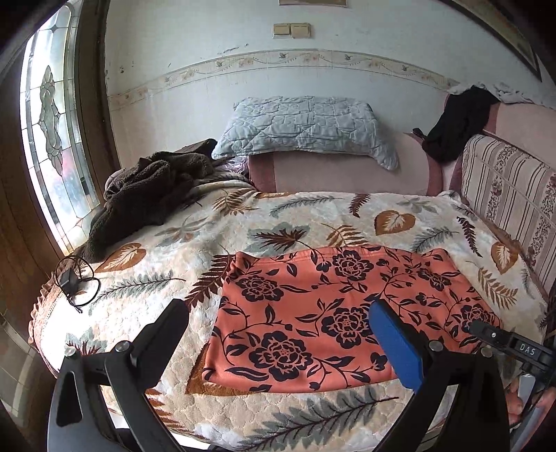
Estimate the camera's range to the leaf-patterned blanket @ (167,250). No need to be exact.
=> ~460mm
What depth does the camera see the orange flowered garment @ (333,313) at? No need to be exact.
=> ~291mm
Give me the range from the camera to the grey quilted pillow @ (306,129). No need to be exact.
=> ~607mm
dist the spot at pixel (116,172) to the leaf-patterned blanket @ (167,250)? No need to be exact.
=> ~471mm
Looking at this photo, what's the depth of the spot at pixel (334,393)? No need to be exact.
=> ~210mm
